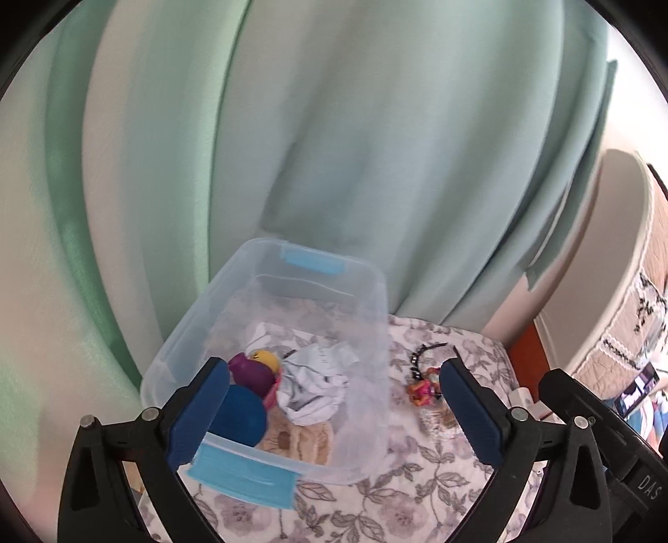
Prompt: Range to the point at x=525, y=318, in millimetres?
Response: 500 millimetres

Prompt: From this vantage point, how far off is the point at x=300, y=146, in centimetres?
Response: 33.0 centimetres

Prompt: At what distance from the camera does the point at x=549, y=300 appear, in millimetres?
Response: 412 millimetres

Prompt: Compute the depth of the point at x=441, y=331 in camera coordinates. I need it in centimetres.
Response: 52.8 centimetres

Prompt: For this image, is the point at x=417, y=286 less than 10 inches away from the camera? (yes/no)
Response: no

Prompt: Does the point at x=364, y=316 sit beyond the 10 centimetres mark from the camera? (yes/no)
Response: yes

